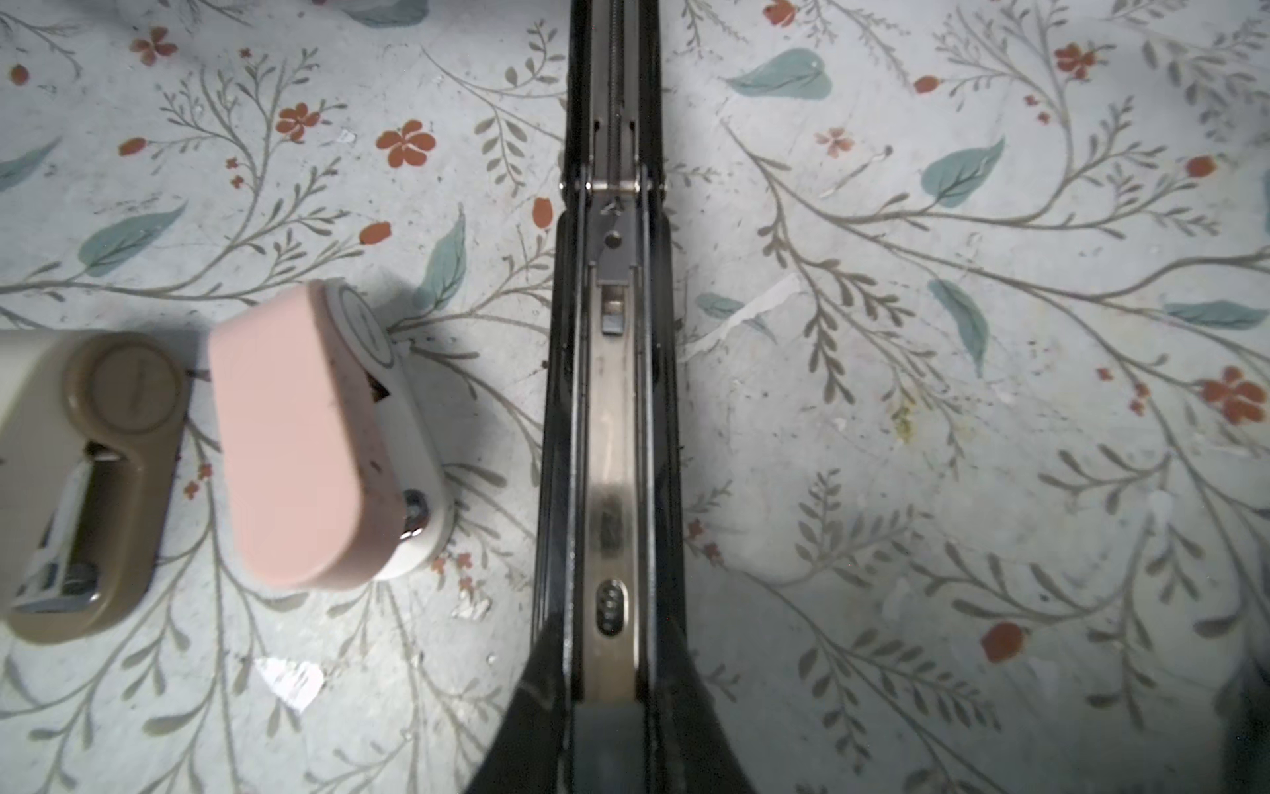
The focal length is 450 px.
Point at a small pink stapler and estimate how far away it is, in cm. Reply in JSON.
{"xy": [341, 508], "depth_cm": 7.6}
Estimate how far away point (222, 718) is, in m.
0.103
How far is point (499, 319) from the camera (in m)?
0.125
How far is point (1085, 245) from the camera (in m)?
0.131
